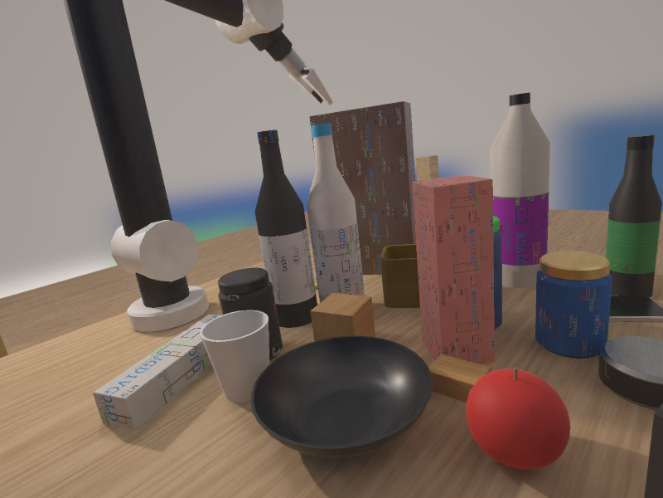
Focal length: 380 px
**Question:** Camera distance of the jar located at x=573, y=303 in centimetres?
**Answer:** 42.3 cm.

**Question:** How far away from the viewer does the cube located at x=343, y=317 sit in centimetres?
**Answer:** 48.8 cm.

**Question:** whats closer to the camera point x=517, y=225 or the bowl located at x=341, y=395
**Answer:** The bowl located at x=341, y=395.

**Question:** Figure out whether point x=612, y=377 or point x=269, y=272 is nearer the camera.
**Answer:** Point x=612, y=377.

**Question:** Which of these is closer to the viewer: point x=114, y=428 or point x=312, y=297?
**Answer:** Point x=114, y=428.

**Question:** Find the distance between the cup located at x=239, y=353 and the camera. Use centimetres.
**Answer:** 41.5 cm.

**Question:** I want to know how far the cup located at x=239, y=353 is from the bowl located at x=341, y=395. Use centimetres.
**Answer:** 12.2 cm.

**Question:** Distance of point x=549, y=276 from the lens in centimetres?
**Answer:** 44.1 cm.

